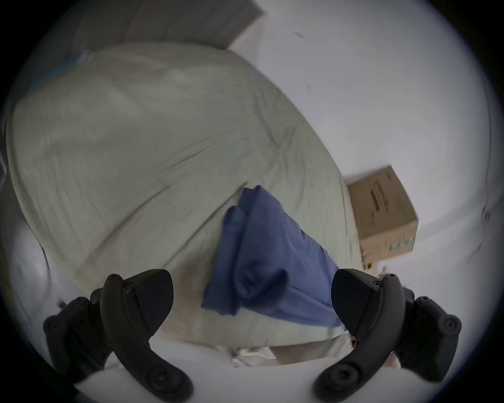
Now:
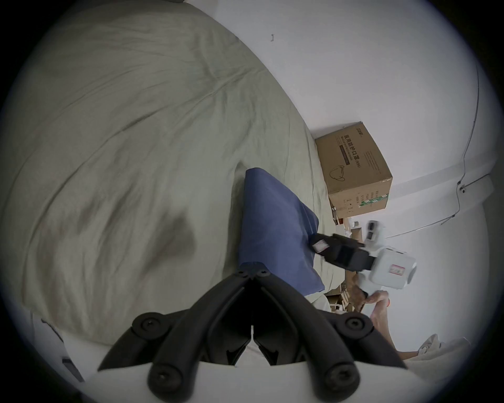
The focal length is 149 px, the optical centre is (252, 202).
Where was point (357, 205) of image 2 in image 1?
[385, 249]
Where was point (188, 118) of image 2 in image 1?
[269, 184]
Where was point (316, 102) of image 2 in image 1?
[349, 150]
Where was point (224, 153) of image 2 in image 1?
[290, 212]
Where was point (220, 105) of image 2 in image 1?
[285, 171]
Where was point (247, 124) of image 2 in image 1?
[301, 185]
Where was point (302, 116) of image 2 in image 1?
[336, 164]
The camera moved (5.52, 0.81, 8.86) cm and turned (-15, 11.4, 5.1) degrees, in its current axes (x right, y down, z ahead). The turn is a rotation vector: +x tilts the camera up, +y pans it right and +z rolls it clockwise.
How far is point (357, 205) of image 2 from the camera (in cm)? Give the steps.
Match in image 1: (385, 249)
Lens distortion: too large to triangulate
Depth ≈ 101.9 cm
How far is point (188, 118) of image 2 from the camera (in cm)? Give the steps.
Match in image 1: (269, 184)
Lens distortion: too large to triangulate
Depth ≈ 16.4 cm
